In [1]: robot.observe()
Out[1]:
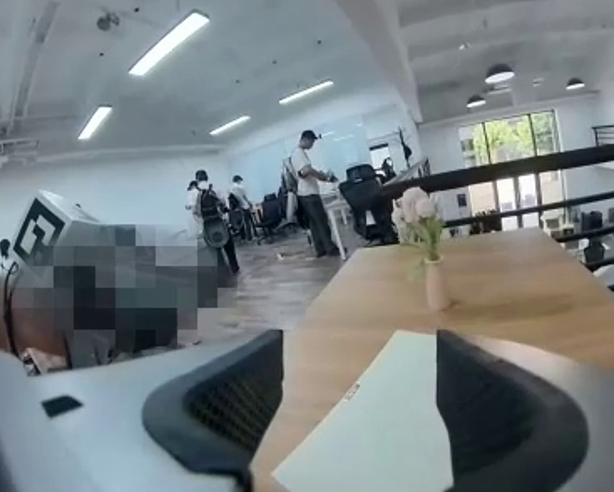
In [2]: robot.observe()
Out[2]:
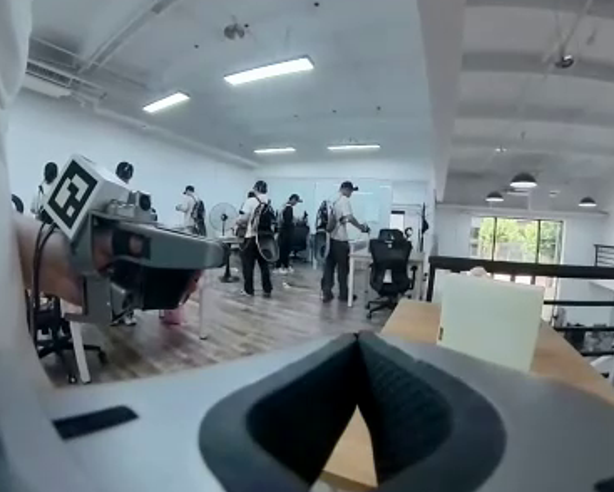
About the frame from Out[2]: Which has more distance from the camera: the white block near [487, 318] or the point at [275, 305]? the point at [275, 305]
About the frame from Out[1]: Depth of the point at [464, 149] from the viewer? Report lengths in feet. 16.4 feet
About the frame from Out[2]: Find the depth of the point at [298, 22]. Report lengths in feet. 8.3 feet
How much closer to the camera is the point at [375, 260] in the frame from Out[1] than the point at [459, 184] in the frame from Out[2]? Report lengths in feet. 14.5 feet
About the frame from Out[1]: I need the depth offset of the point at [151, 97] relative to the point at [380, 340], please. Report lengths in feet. 12.7 feet
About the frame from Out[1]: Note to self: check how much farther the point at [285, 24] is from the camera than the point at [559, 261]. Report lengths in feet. 8.7 feet
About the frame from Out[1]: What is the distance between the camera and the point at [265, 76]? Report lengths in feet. 15.9 feet
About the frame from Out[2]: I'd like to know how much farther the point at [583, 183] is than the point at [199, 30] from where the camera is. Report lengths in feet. 4.4 feet
